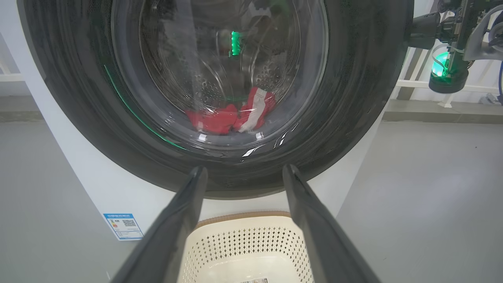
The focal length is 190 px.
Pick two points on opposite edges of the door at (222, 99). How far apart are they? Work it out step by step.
Real size ~ 45.4 cm
Edge pixels: (55, 99), (388, 99)
Size in pixels = 388 - 55 = 333 px
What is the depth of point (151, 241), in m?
0.062
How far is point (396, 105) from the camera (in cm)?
134.9
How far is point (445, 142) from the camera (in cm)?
107.2
